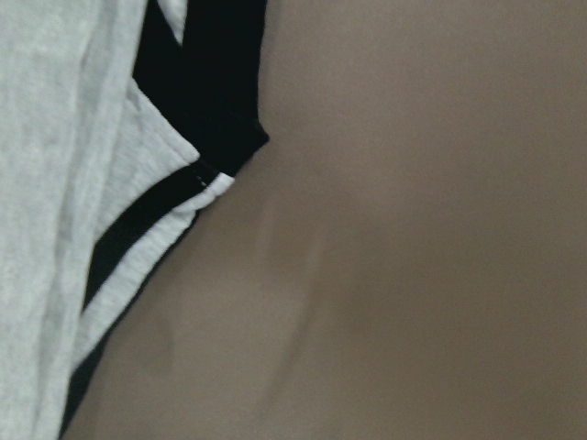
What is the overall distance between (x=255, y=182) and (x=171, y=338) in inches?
2.90

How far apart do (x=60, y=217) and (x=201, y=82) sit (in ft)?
0.237

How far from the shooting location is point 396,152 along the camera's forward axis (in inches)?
7.23

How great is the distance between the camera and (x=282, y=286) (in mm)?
183

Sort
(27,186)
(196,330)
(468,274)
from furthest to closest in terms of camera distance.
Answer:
(468,274) → (196,330) → (27,186)

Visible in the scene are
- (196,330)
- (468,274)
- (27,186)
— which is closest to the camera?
(27,186)

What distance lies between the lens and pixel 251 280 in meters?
0.179

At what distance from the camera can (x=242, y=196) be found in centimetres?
17.2

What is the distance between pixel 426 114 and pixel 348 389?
13.0 centimetres

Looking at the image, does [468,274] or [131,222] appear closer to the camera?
[131,222]

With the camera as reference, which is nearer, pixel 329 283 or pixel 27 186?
pixel 27 186

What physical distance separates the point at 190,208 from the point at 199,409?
3.49 inches

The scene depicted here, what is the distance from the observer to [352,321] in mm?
193

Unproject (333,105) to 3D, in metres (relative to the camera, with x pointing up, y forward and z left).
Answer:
(0.046, 0.174, -0.016)

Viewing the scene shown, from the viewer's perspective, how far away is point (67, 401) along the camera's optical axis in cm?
16.8

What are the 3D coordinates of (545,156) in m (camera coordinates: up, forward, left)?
(0.030, 0.202, -0.119)

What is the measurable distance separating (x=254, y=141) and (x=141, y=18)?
59mm

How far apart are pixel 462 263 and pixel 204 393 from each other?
0.132 m

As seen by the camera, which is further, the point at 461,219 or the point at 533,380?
the point at 533,380

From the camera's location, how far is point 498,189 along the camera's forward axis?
0.199 meters

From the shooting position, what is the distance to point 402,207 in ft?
0.617

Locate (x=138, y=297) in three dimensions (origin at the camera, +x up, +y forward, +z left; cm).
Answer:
(-3.2, 17.0, 6.3)

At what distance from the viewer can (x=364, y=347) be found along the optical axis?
0.644 feet
